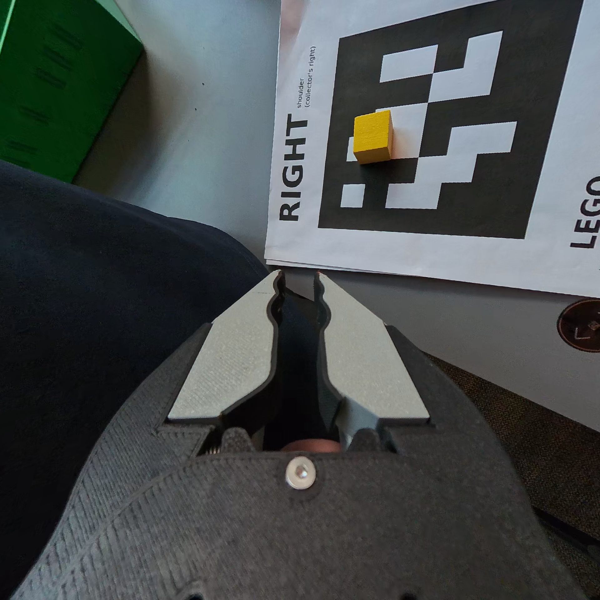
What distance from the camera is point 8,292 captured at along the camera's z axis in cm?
10.5

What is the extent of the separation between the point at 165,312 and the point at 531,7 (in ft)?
0.970

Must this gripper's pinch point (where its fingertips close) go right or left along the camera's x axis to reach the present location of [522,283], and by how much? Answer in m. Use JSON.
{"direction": "right", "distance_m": 0.155}

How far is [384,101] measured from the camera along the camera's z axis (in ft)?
0.652

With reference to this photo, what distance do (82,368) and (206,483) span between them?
9.8 centimetres

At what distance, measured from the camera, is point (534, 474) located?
74.8 centimetres

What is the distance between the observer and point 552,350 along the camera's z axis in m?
0.172

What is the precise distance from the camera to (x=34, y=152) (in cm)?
31.4

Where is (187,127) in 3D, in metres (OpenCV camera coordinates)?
(-0.126, -0.194, 0.282)

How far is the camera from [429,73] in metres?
0.185

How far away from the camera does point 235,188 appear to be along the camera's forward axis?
10.41 inches

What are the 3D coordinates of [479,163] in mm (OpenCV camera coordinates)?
(127, -97, 178)

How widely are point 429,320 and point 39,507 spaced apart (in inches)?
9.18

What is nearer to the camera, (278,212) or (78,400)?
(78,400)

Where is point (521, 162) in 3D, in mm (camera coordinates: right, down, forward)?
(148, -92, 169)

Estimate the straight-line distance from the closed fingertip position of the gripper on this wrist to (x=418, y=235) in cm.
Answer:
11.1

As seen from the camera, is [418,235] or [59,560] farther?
[418,235]

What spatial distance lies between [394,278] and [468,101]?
13.2cm

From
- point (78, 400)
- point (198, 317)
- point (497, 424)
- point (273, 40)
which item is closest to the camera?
point (78, 400)

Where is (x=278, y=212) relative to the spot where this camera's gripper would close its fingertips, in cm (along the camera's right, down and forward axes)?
(-2.1, -7.1, 9.4)

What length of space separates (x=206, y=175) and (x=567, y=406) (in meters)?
0.372

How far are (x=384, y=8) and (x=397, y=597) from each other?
1.023ft

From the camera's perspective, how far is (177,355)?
0.081 m

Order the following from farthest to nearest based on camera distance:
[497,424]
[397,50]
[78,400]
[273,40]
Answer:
[497,424] > [273,40] > [397,50] > [78,400]

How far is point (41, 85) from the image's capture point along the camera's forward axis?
0.268 m

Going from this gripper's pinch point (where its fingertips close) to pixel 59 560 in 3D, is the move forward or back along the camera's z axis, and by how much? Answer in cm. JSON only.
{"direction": "back", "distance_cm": 11.1}
